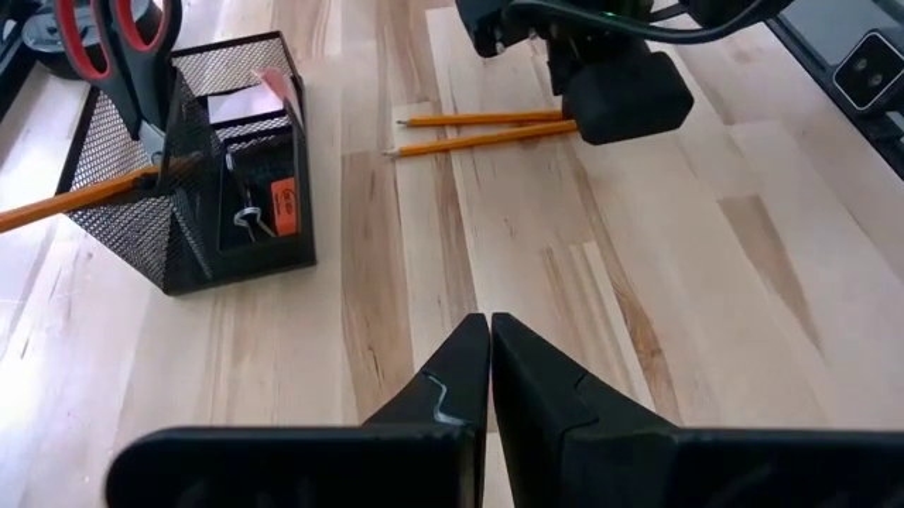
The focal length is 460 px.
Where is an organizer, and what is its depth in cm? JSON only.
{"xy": [164, 226], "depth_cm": 26.5}
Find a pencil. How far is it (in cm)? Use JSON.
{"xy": [560, 127], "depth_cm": 37.0}
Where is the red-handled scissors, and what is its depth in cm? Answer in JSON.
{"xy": [133, 79], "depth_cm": 26.8}
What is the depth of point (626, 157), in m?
0.35
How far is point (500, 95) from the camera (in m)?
0.40
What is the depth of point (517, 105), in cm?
39.3
